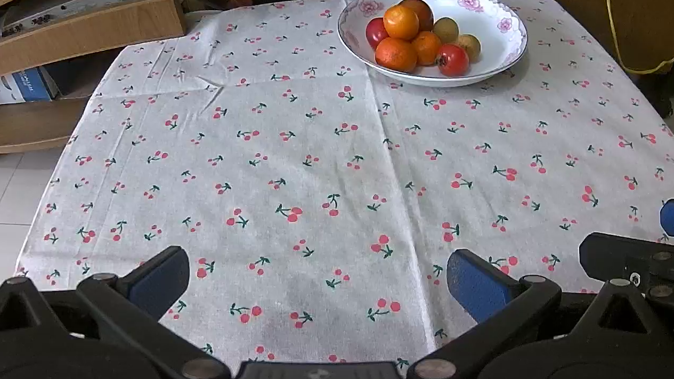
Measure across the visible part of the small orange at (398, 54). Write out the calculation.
True size ≈ 3.7 cm
Endpoints: (375, 49), (416, 59)
Size in pixels = √((416 - 375)² + (59 - 49)²) = 42 px
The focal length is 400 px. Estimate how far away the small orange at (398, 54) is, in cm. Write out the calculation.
Distance from the camera = focal length × true size / size in pixels = 400 × 3.7 / 42 = 35.2 cm
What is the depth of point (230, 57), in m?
0.41
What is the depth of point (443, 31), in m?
0.36
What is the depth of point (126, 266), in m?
0.25
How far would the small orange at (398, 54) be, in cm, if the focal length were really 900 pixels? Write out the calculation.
Distance from the camera = focal length × true size / size in pixels = 900 × 3.7 / 42 = 79.3 cm
